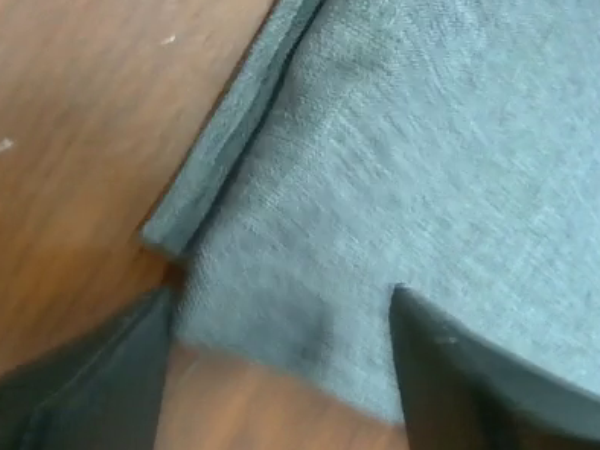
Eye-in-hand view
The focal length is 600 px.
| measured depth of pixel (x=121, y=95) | 15 cm |
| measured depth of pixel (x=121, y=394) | 10 cm |
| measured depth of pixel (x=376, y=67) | 18 cm |
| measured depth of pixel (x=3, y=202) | 14 cm |
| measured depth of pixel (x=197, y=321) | 15 cm |
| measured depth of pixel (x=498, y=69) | 21 cm |
